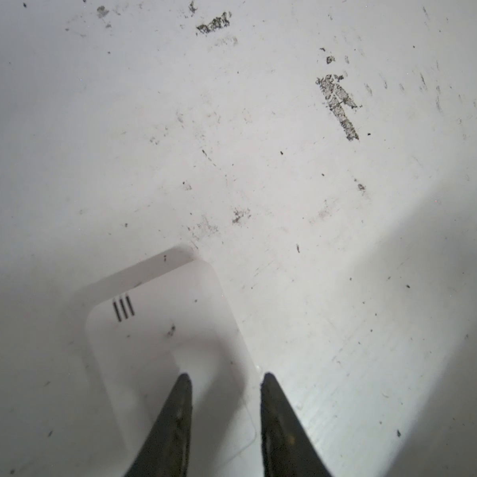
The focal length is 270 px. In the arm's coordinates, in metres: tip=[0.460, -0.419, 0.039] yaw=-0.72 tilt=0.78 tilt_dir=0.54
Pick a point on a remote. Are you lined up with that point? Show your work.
Remote: pixel (160, 330)
Going straight down, the gripper lands at: (215, 381)
Error right in the picture ≈ -0.021 m
Error up in the picture ≈ 0.018 m
Picture right, in the arm's axes = (cos(yaw), sin(yaw)) = (cos(-0.72), sin(-0.72)) = (0.752, -0.659)
Picture up, in the arm's axes = (-sin(yaw), cos(yaw)) = (0.659, 0.752)
Move = error right * picture right + error up * picture up = -0.021 * (0.752, -0.659) + 0.018 * (0.659, 0.752) = (-0.004, 0.027) m
Goal = tip + move = (0.460, -0.419) + (-0.004, 0.027) = (0.456, -0.392) m
Length of the move = sqrt((-0.004)^2 + 0.027^2) = 0.027 m
Lined up (within 0.02 m)? 0.027 >= 0.02, so no
